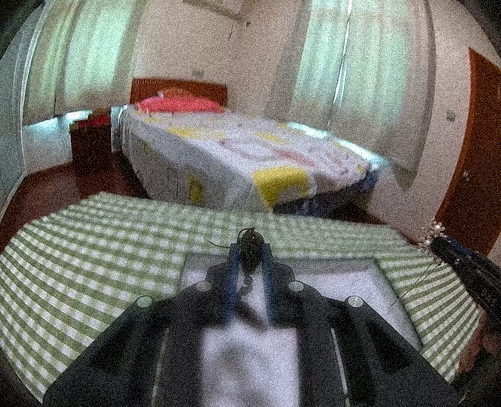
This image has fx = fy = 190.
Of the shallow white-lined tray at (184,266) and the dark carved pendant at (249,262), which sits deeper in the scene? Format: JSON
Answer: {"answer": "shallow white-lined tray"}
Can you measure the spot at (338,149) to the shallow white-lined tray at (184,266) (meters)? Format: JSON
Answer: {"answer_m": 1.33}
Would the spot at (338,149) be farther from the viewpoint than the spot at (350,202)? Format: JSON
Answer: {"answer": false}
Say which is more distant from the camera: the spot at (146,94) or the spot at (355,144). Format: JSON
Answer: {"answer": "spot at (146,94)"}
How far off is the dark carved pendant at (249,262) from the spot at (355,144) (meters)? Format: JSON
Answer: {"answer_m": 1.68}
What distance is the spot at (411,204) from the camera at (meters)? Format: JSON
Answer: {"answer_m": 1.24}
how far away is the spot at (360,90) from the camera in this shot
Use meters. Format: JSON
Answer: {"answer_m": 1.26}
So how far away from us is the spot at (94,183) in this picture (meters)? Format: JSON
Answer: {"answer_m": 1.32}
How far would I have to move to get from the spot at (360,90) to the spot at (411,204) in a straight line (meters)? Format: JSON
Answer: {"answer_m": 1.09}
